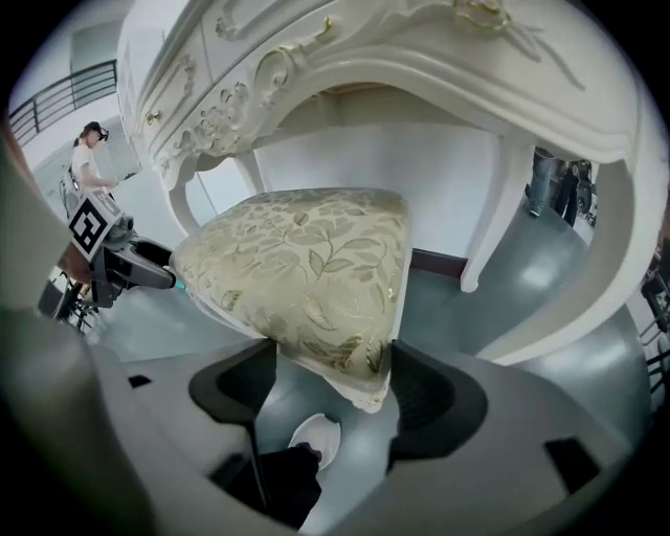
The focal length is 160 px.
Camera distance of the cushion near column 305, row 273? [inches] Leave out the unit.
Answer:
4
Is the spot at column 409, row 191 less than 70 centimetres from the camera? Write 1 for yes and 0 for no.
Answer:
1
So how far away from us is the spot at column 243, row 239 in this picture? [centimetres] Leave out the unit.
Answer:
13
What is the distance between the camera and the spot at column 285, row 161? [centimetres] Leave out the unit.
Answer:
57
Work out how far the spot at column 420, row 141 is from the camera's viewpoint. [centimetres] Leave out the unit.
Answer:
35
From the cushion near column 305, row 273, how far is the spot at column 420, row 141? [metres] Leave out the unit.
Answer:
0.50
